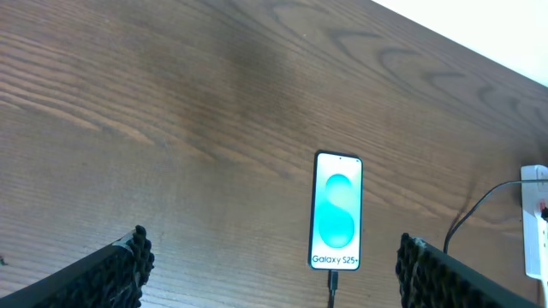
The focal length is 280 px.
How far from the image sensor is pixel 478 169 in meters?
0.504

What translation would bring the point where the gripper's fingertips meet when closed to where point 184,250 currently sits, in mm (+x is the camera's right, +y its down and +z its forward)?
(-105, 78, 226)

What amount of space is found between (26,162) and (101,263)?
0.985 feet

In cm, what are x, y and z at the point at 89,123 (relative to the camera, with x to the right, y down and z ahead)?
(-21.2, -3.5, 31.3)

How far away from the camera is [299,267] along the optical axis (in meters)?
0.362

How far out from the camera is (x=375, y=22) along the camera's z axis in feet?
1.589

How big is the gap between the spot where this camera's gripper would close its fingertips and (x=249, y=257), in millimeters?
267

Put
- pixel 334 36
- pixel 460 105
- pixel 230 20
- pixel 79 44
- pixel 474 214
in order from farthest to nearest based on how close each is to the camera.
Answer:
1. pixel 460 105
2. pixel 474 214
3. pixel 334 36
4. pixel 230 20
5. pixel 79 44

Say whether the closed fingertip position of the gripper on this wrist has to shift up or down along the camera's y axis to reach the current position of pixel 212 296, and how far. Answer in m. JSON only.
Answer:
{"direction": "down", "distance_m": 0.132}

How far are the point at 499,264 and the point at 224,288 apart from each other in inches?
18.72

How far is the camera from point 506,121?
55.6 cm

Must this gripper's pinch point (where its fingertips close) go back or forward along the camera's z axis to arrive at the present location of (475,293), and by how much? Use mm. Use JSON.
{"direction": "back", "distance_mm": 30}

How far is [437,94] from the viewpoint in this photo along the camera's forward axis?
1.653ft

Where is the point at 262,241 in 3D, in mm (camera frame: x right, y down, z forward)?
(-18, 111, 352)

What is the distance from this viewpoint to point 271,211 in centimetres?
36.3

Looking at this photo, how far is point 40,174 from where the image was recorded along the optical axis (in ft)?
0.948

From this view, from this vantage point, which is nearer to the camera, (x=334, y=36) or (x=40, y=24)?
(x=40, y=24)

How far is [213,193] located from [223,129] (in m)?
0.083

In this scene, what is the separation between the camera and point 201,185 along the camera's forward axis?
34.0 centimetres

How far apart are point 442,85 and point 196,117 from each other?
17.60 inches

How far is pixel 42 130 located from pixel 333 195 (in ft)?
1.162

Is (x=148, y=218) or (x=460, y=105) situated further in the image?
(x=460, y=105)

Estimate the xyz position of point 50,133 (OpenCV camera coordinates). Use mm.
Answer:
(-245, -22, 298)

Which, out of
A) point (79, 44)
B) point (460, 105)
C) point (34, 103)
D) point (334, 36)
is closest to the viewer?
point (34, 103)

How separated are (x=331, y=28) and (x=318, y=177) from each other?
24.7 centimetres

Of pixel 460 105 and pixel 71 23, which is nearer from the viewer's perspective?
pixel 71 23

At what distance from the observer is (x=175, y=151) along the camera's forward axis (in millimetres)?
337
